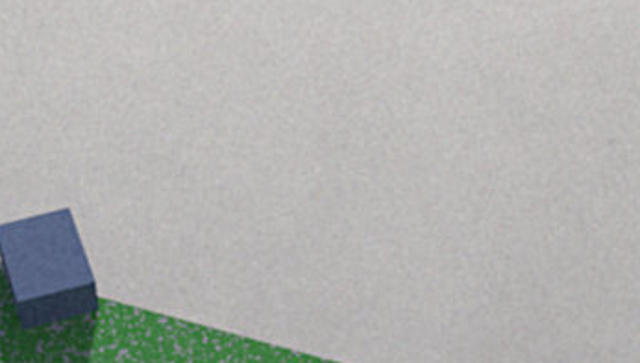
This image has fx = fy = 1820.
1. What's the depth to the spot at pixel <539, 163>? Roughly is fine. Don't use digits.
Fifty-five centimetres.
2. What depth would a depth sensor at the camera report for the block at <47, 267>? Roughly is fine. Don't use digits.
Fifty centimetres.
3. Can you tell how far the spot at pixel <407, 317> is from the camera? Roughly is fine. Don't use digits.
Fifty-one centimetres.
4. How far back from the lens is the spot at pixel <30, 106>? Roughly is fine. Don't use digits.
Fifty-six centimetres.
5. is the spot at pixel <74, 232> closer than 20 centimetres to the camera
No.
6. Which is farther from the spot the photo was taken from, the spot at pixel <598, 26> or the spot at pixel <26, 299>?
The spot at pixel <598, 26>.
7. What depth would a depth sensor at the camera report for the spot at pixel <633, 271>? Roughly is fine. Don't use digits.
Fifty-two centimetres.
